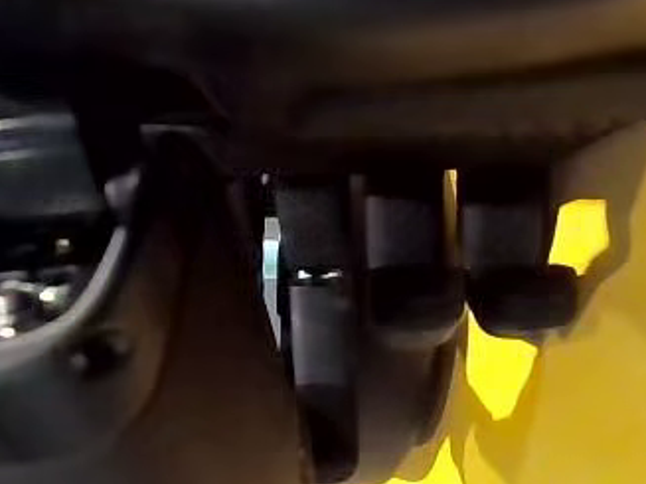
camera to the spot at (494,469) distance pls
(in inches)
about 5.5 in
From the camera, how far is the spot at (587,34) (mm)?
about 51 mm
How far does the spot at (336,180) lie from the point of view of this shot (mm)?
about 92 mm
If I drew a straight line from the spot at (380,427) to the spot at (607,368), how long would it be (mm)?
about 51 mm
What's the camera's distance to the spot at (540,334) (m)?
about 0.107 m
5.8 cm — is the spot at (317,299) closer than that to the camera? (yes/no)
no
